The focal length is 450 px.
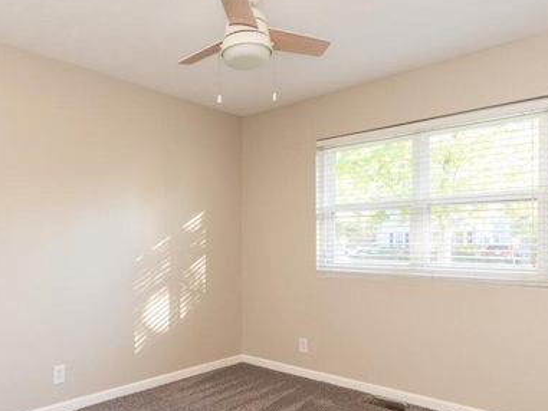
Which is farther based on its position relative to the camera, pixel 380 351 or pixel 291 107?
pixel 291 107

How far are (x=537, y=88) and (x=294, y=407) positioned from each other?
2.63 meters

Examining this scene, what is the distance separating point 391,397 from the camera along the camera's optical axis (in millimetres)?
3451

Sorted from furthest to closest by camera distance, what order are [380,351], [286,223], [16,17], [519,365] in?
[286,223] → [380,351] → [519,365] → [16,17]

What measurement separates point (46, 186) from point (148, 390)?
1.79m

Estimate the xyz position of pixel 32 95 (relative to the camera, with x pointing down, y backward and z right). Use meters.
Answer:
(-0.74, -2.93, -1.62)

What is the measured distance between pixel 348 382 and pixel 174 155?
2.42 metres

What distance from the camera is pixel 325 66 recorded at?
340 cm

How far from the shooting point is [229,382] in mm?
3714

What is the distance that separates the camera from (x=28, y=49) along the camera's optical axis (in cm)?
291

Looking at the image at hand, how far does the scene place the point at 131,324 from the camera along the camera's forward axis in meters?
3.42

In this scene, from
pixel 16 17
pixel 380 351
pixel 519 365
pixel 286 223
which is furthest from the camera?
pixel 286 223

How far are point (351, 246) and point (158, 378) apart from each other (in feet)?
6.41

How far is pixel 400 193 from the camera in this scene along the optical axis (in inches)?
141

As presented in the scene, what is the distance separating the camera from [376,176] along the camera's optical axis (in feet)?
12.2

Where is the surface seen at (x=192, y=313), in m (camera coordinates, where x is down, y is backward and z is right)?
(0.98, -3.94, -0.74)

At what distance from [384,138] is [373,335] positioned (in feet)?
5.10

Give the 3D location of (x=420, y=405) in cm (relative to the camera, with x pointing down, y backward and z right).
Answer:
(147, -331, 106)

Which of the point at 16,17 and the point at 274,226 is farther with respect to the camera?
the point at 274,226

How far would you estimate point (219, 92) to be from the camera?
12.7 ft

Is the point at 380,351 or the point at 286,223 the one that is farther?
the point at 286,223

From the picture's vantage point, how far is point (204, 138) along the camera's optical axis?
13.8 ft

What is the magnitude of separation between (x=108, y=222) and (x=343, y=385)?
2.32 meters
